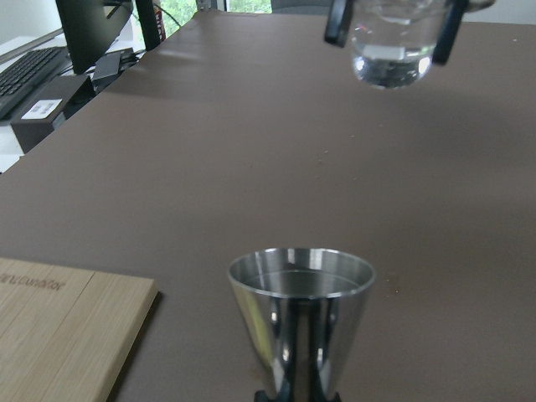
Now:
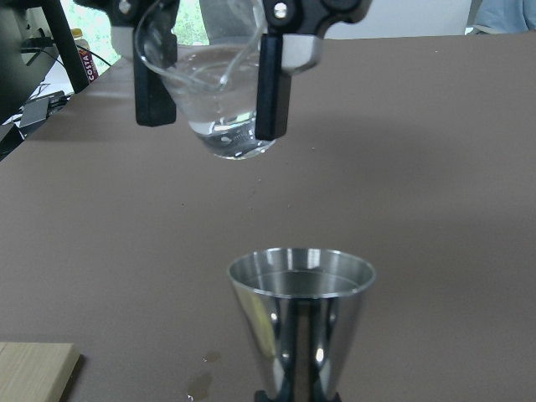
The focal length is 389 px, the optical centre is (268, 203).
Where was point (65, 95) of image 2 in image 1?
[135, 52]
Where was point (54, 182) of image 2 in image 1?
[129, 133]
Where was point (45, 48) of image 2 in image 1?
[124, 3]
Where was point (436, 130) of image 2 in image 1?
[510, 121]
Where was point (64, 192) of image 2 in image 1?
[140, 144]
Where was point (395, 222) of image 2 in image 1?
[461, 207]
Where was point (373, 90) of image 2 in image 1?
[446, 73]
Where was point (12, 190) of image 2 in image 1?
[92, 137]
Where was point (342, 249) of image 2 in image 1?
[406, 227]
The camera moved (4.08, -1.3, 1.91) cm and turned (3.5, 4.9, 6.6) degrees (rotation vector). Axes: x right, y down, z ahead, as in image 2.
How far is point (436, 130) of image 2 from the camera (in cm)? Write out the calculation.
In image 1: (510, 121)
Lens distortion: small
Corrected for the turn = (510, 121) rotated by (-3.5, -4.9, -6.6) degrees = (455, 125)
Shift in x = 455 - 436 = 19 px
Pixels from centre = 455 - 268 = 187 px
Depth = (focal length * move right - pixels from centre * move ahead) / shift = (389 * 4.08 - 187 * 1.91) / 19 = (1587.12 - 357.17) / 19 = 1229.95 / 19 = 64.7 cm
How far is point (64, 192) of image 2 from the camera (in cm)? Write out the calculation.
In image 1: (140, 144)
Lens distortion: small
Corrected for the turn = (140, 144) rotated by (-3.5, -4.9, -6.6) degrees = (98, 184)
Shift in x = 98 - 64 = 34 px
Pixels from centre = 98 - 268 = -170 px
Depth = (focal length * move right - pixels from centre * move ahead) / shift = (389 * 4.08 - (-170) * 1.91) / 34 = (1587.12 - (-324.7)) / 34 = 1911.82 / 34 = 56.2 cm
